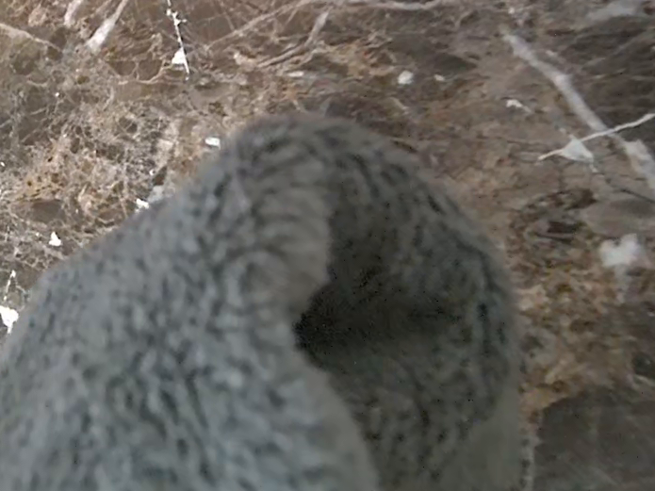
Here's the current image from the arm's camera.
Operator: Guess how far pixel (74, 48) is from the lens. A rough figure will do.
Robot: 22 cm.
Operator: Depth reading at pixel (194, 51)? A rough figure will do.
Robot: 21 cm.
Operator: How much distance separates the camera from pixel (614, 334)? A rough figure will do.
Robot: 20 cm.
